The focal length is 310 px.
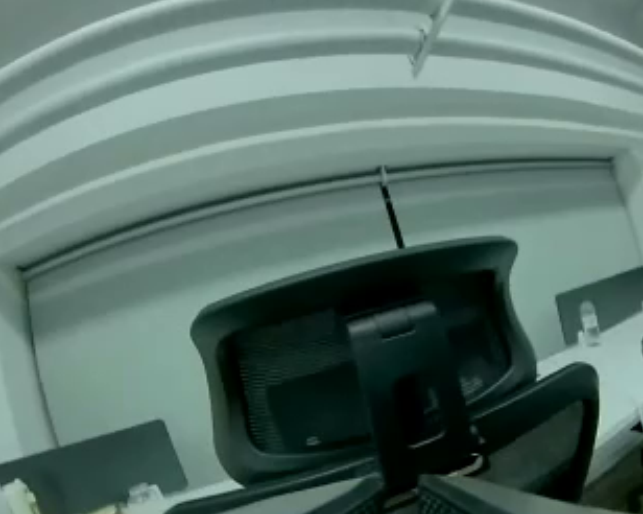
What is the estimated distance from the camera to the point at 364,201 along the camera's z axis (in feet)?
4.621

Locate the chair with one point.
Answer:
(339,360)

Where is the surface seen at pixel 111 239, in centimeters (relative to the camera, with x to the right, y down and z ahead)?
(-89.0, -10.4, 129.4)

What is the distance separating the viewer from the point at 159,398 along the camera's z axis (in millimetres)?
1133

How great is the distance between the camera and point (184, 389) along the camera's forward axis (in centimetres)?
114.9

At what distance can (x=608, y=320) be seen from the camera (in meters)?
1.069

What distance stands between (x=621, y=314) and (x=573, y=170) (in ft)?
3.148

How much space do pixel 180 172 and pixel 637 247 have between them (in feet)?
8.586

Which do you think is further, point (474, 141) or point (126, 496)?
point (474, 141)

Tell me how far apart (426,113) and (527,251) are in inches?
32.70

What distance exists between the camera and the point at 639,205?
4.786 ft

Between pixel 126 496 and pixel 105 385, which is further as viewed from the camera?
pixel 105 385

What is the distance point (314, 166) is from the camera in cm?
132.4

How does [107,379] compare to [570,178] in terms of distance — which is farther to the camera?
[570,178]

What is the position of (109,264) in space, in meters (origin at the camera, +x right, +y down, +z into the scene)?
(-0.897, -0.002, 1.279)

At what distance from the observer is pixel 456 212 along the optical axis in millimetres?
1424

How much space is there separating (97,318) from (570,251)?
2.323 meters

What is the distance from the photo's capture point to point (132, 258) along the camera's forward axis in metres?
1.290
